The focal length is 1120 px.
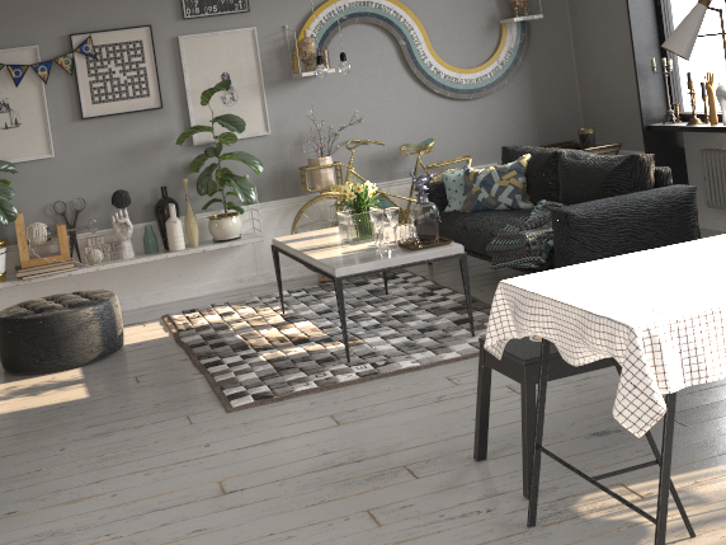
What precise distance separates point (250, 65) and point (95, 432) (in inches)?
143

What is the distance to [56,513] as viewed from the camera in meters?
4.41

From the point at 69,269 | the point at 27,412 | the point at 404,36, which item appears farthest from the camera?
the point at 404,36

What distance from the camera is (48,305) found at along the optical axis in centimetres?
674

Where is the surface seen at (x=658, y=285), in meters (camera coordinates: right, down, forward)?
(0.85, 0.03, 3.26)

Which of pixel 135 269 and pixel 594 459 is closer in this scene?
pixel 594 459

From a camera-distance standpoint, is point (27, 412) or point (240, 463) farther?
point (27, 412)

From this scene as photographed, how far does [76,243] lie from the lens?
26.1ft

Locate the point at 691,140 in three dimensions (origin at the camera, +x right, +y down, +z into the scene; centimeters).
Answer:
(240, -96, 816)

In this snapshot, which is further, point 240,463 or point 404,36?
point 404,36

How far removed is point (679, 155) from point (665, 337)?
18.7 ft

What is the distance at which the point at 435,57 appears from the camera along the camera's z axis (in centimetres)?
858

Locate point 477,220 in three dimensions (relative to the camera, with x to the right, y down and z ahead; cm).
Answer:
(76, -34, 743)

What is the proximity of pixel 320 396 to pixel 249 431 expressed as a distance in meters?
0.48

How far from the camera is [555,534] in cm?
364

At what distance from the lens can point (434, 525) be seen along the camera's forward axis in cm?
383

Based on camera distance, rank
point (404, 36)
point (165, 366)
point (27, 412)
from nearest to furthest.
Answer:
point (27, 412)
point (165, 366)
point (404, 36)

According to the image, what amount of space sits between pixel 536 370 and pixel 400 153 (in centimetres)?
468

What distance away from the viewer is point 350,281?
7.93 m

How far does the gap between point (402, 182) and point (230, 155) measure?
4.73ft

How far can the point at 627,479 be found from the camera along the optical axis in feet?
13.0

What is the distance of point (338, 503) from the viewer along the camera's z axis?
13.5 feet

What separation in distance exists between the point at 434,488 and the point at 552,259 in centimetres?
256
